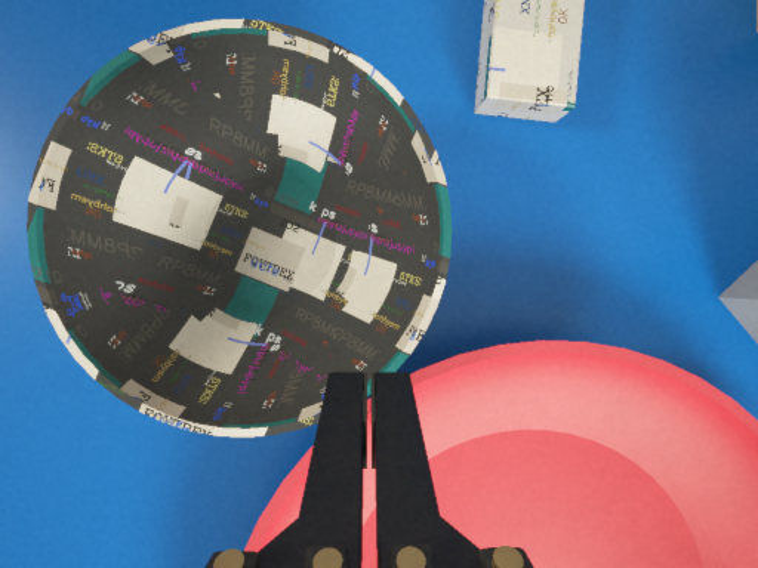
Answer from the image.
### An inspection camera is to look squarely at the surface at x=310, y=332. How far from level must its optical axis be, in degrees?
43°

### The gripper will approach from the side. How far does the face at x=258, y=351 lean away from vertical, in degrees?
41°

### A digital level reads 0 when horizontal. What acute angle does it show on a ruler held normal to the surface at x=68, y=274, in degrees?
27°

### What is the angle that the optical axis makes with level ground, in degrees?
86°

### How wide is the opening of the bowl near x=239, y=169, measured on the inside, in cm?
13.9 centimetres

